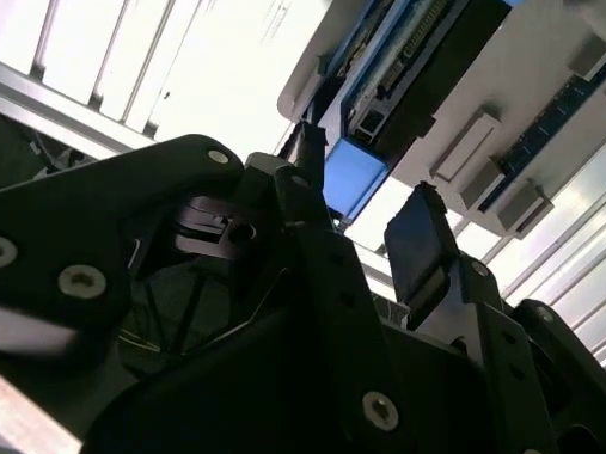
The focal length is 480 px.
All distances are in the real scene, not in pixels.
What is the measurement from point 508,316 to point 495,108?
0.231 meters

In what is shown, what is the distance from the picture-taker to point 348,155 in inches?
6.65

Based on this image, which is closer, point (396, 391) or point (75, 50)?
point (396, 391)

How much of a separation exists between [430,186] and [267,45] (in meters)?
0.196

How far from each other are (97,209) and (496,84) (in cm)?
28.7

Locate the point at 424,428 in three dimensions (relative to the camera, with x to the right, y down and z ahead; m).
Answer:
(0.019, 0.031, 0.072)

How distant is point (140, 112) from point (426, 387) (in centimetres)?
30.8

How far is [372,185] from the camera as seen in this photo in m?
0.174

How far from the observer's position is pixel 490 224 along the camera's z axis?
0.357 metres

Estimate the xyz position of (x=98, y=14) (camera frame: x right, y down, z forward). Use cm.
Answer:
(-12.9, -13.4, 30.1)

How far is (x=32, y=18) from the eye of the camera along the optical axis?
304mm

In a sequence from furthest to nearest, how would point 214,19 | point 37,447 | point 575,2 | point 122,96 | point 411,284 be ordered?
point 122,96
point 214,19
point 575,2
point 411,284
point 37,447

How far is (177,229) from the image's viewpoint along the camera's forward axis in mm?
103

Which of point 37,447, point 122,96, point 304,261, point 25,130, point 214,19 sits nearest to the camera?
point 37,447

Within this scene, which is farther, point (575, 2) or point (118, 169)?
point (575, 2)

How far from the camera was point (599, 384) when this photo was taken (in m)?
0.096

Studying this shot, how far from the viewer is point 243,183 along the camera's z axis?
0.110 meters

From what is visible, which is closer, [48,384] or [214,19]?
[48,384]

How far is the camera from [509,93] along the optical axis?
0.302m

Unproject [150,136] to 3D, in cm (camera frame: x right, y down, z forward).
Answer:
(-11.0, -6.5, 34.7)

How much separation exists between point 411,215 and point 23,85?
302mm

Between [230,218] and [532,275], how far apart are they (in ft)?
1.182

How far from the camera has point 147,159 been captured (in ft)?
0.315
